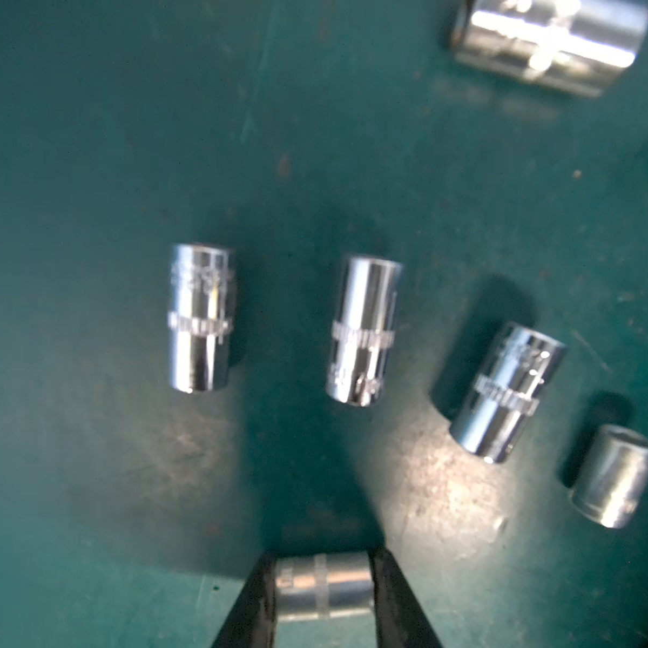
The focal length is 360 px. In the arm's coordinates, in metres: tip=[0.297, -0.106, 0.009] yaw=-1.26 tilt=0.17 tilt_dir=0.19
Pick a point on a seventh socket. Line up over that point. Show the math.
Seventh socket: at (322, 589)
Where the gripper would land: (326, 544)
Offset right in the image ≈ -0.001 m
Offset up in the image ≈ -0.004 m
Image right, in the arm's axes = (cos(yaw), sin(yaw)) = (cos(-1.26), sin(-1.26)) = (0.306, -0.952)
Image up, in the arm's axes = (-sin(yaw), cos(yaw)) = (0.952, 0.306)
Move = offset right · image right + offset up · image up = -0.001 · (0.306, -0.952) + (-0.004) · (0.952, 0.306) = (-0.004, 0.000) m
Target = tip + move = (0.297, -0.106) + (-0.004, 0.000) = (0.293, -0.106) m
Length of the move = √((-0.004)² + 0.000²) = 0.004 m
Already lined up (within 0.02 m)? 0.004 < 0.02, so yes
